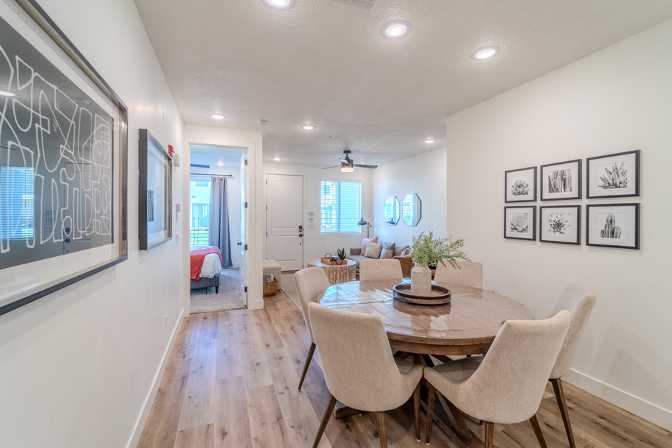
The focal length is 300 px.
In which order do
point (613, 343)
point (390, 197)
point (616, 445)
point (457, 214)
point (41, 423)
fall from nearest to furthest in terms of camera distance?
1. point (41, 423)
2. point (616, 445)
3. point (613, 343)
4. point (457, 214)
5. point (390, 197)

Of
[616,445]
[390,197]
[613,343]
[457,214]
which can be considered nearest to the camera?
[616,445]

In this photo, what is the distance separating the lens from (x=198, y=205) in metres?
7.41

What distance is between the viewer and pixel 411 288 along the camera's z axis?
2.15m

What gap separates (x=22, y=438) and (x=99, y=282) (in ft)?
1.92

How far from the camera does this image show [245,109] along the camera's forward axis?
3309mm

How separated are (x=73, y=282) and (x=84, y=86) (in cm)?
68

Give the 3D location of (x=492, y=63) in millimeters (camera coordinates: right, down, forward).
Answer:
(1228, -1265, 2302)

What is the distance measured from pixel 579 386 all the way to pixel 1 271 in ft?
10.9

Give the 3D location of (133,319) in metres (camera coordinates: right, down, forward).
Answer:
(-1.16, 0.54, 1.75)

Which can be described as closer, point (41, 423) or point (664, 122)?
point (41, 423)

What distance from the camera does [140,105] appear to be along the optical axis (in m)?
1.84

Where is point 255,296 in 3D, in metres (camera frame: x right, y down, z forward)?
(-1.12, 1.01, 4.25)

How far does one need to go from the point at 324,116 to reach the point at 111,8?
2395 mm

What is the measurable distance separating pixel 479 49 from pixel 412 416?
2.61 meters

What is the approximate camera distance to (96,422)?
126 cm

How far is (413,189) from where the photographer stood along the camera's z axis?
5945 millimetres

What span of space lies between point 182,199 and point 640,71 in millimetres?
4452

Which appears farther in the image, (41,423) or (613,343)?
(613,343)

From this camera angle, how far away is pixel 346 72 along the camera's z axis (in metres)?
2.47

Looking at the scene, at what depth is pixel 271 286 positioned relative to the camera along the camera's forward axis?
16.2 feet

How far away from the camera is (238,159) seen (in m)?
6.64
